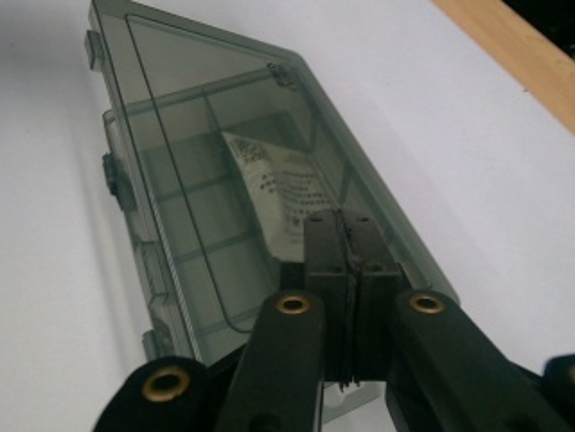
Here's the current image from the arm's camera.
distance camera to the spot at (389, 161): 28.5 centimetres
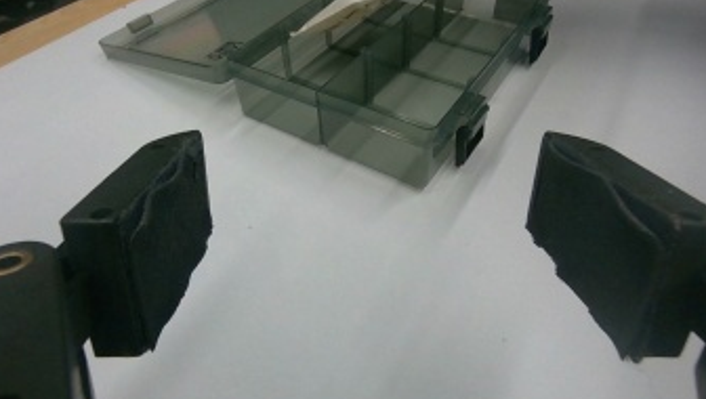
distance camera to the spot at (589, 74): 30.7 centimetres
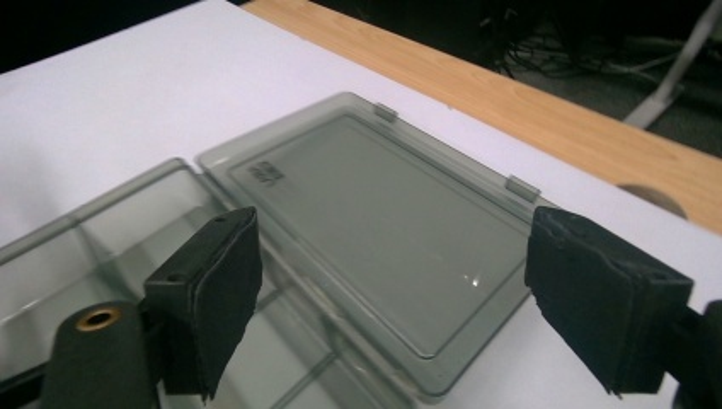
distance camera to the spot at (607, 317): 6.9 centimetres
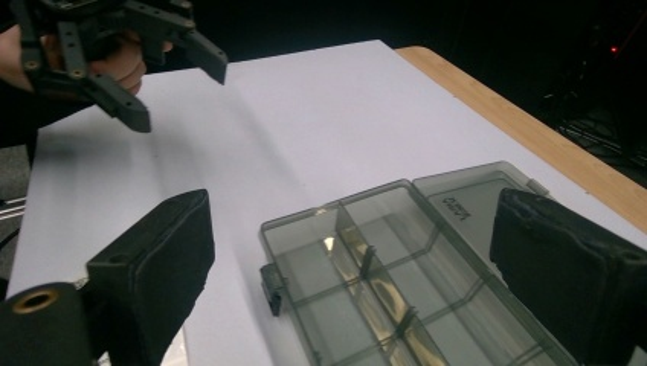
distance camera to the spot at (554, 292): 6.8 centimetres
